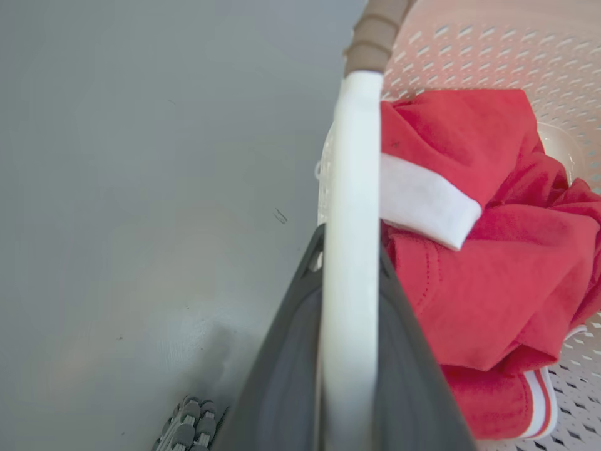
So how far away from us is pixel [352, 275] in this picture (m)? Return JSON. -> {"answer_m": 0.063}
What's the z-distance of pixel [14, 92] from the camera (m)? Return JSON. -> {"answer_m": 0.201}
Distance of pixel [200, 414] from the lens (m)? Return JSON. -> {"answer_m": 0.222}
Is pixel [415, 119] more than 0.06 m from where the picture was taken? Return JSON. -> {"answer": true}
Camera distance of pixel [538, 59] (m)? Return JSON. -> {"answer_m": 0.141}
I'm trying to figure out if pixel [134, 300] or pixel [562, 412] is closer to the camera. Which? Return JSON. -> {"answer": "pixel [562, 412]"}
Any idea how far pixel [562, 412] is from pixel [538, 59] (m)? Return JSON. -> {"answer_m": 0.200}
